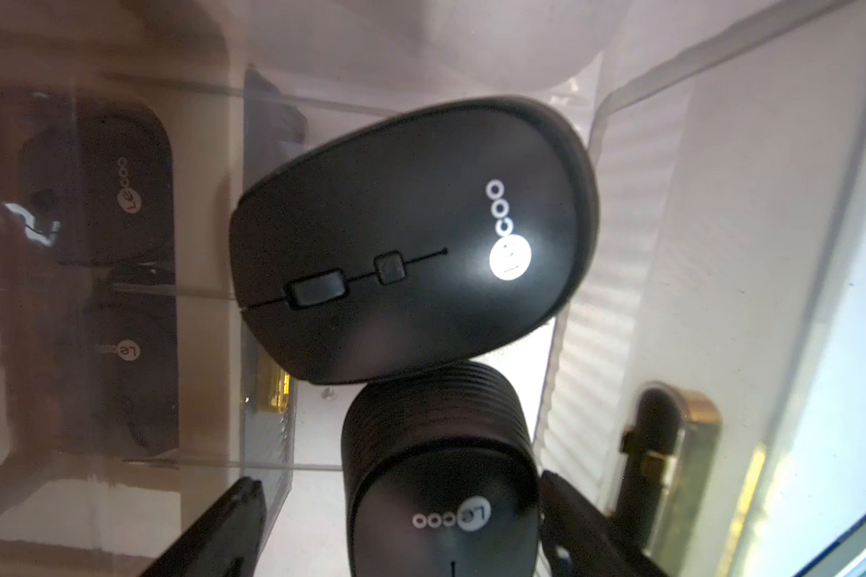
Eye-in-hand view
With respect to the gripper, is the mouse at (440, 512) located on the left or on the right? right
